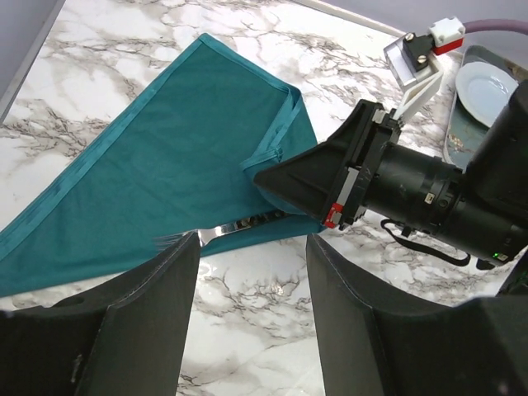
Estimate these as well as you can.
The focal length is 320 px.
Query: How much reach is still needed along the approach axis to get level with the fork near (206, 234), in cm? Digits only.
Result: 14.3
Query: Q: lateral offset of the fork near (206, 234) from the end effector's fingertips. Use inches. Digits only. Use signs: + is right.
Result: -2.6
